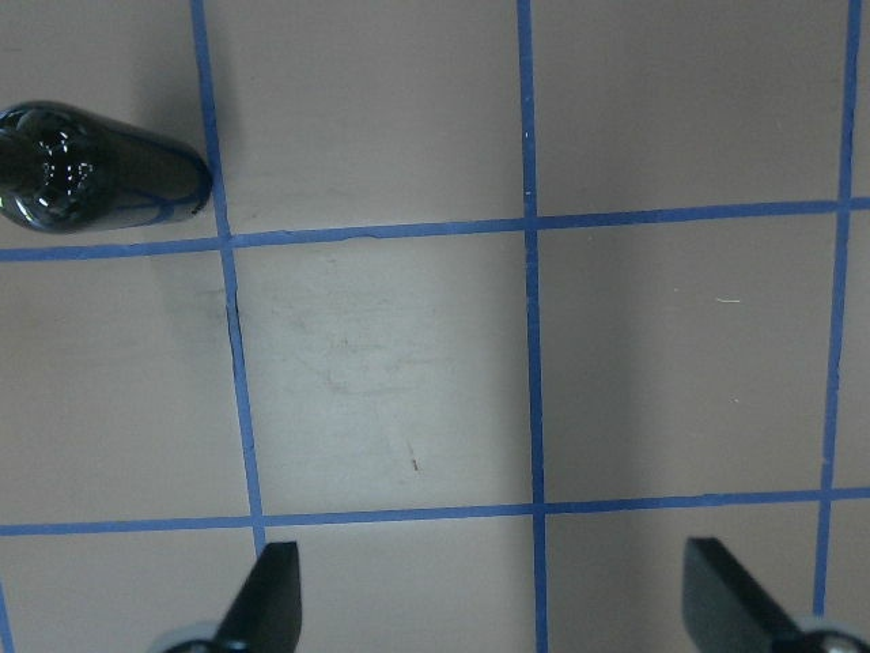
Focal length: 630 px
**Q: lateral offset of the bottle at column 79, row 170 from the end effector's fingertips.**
Left by 20.3 centimetres.

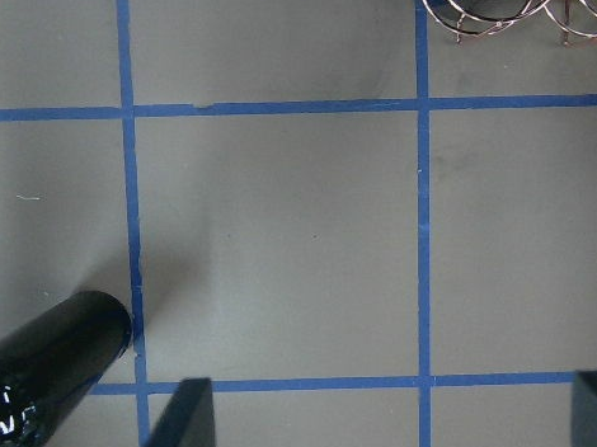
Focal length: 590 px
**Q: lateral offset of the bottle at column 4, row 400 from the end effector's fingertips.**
Left by 20.8 centimetres.

